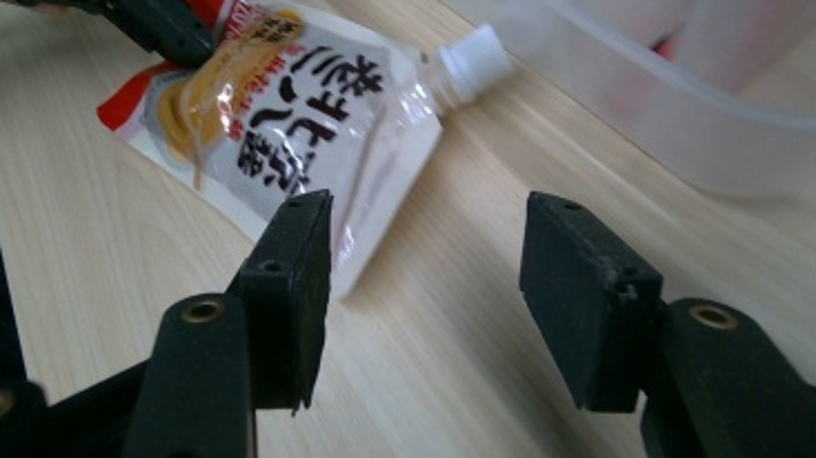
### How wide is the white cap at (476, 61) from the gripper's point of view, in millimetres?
18 mm

